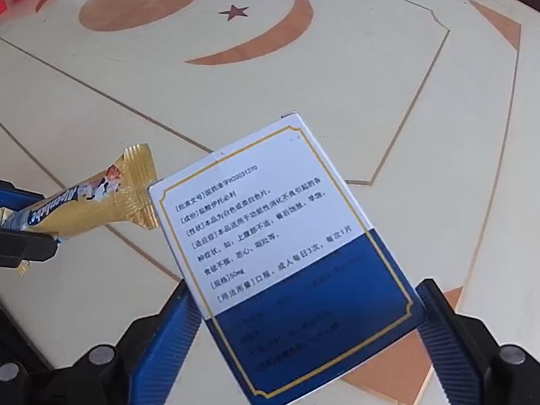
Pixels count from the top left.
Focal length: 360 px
From what you can see, is the blue-and-white card too wide to fit between fingers opened to 3 cm?
=> Yep
To reach the blue-and-white card, which way would the yellow wrapper need to slide across the image, right or left?
=> Right
Relative to the blue-and-white card, is the yellow wrapper closer to or farther from the camera?
=> Farther
For moving the blue-and-white card to the yellow wrapper, state the direction in the image: up or down.
=> Up
